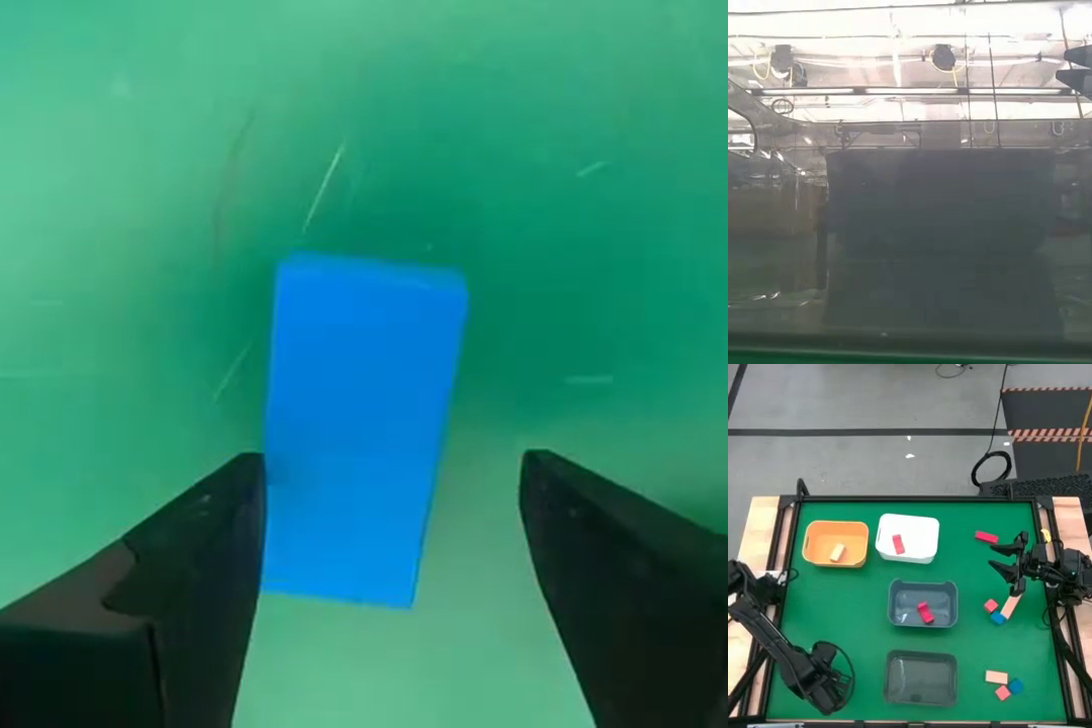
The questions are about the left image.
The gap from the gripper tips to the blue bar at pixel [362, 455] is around 0.010m.
